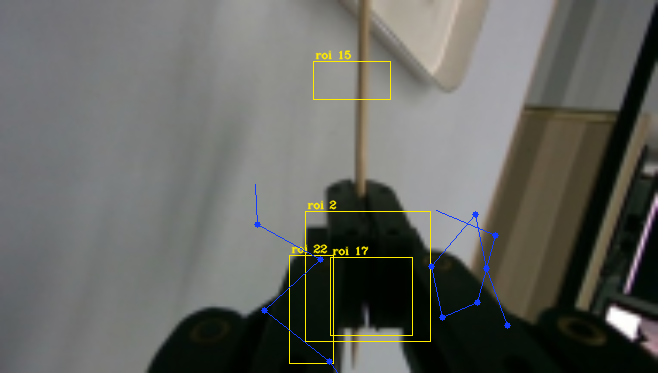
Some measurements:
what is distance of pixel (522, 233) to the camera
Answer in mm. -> 904 mm
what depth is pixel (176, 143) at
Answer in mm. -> 114 mm
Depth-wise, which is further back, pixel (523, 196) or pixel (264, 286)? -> pixel (523, 196)
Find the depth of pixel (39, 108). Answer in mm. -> 86 mm
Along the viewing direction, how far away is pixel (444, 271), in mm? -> 68 mm
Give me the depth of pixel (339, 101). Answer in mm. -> 168 mm
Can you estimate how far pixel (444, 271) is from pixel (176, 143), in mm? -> 93 mm
